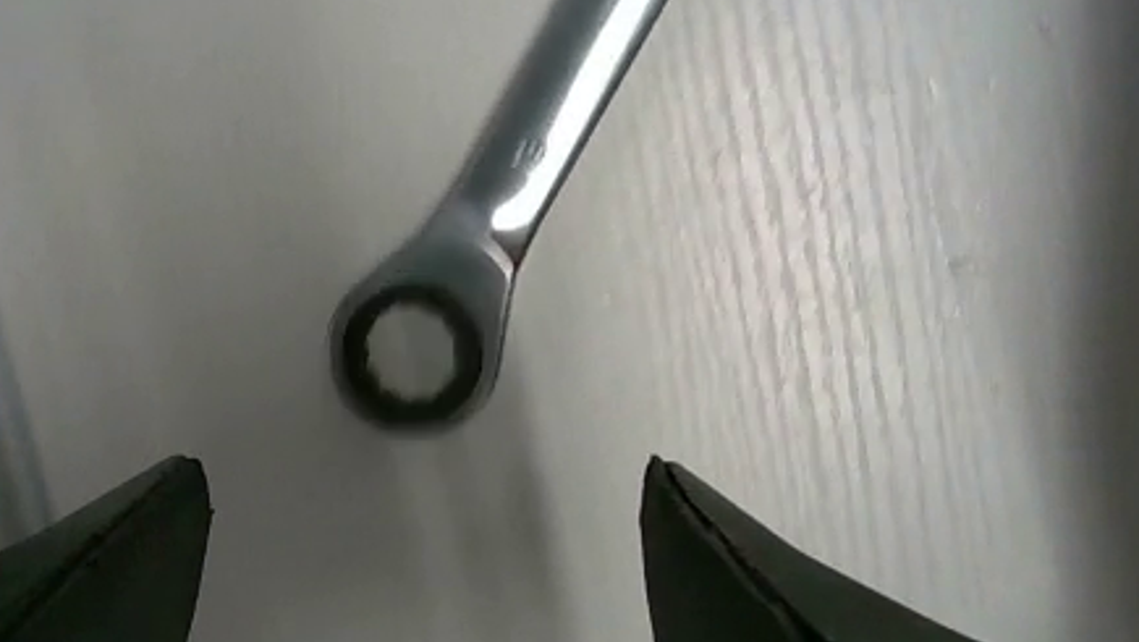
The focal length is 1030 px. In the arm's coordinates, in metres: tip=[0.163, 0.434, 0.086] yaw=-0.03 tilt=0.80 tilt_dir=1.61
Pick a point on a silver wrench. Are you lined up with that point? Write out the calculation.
Silver wrench: pixel (454, 265)
Spot straight below the gripper: (455, 421)
Gap right in the image ≈ 0.000 m
Gap up in the image ≈ 0.033 m
Image right, in the arm's axes = (cos(yaw), sin(yaw)) = (cos(-0.03), sin(-0.03)) = (1.000, -0.030)
Image up, in the arm's axes = (-sin(yaw), cos(yaw)) = (0.030, 1.000)
Move = gap right × image right + gap up × image up = 0.000 × (1.000, -0.030) + 0.033 × (0.030, 1.000) = (0.001, 0.033) m
Goal = tip + move = (0.163, 0.434) + (0.001, 0.033) = (0.164, 0.467) m
Distance to move = √(0.001² + 0.033²) = 0.033 m
Lined up (within 0.02 m)? 0.033 ≥ 0.02, so no
